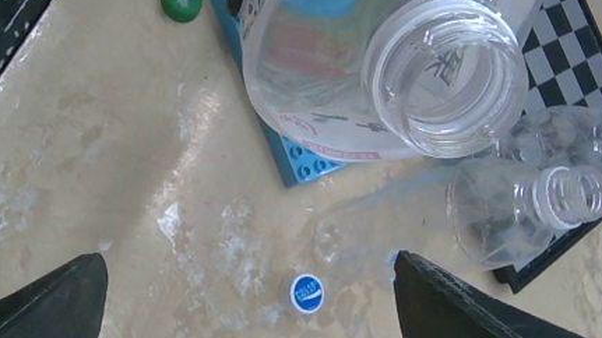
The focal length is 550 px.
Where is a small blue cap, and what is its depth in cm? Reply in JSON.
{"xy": [306, 289], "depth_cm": 40.0}
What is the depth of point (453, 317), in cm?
10.5
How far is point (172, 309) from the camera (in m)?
0.368
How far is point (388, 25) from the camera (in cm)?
11.1
